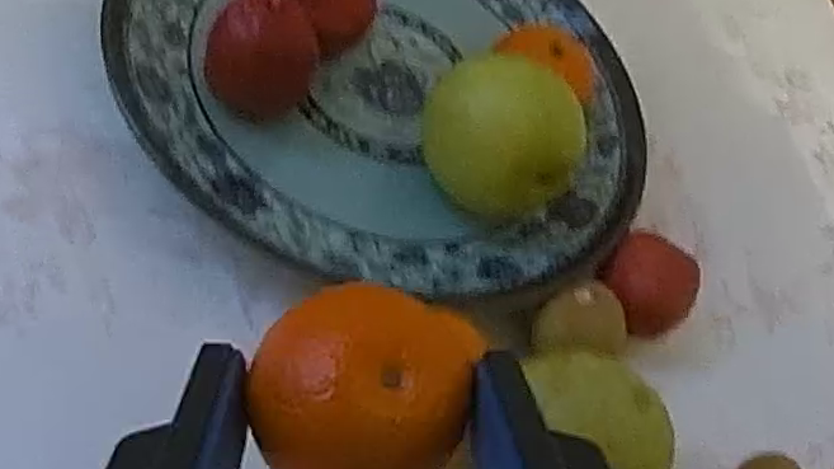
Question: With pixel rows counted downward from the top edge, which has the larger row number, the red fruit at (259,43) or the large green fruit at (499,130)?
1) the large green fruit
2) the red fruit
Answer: 1)

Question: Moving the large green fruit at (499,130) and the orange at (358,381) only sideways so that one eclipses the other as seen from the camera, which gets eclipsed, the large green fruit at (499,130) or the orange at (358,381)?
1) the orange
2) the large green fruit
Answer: 2)

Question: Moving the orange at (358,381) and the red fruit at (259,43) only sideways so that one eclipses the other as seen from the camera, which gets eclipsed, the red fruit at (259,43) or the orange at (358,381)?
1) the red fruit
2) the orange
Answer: 1)

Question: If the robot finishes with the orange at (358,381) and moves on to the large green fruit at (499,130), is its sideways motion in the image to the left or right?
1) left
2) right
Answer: 2)

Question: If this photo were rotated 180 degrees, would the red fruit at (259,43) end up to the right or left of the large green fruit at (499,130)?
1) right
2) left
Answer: 1)

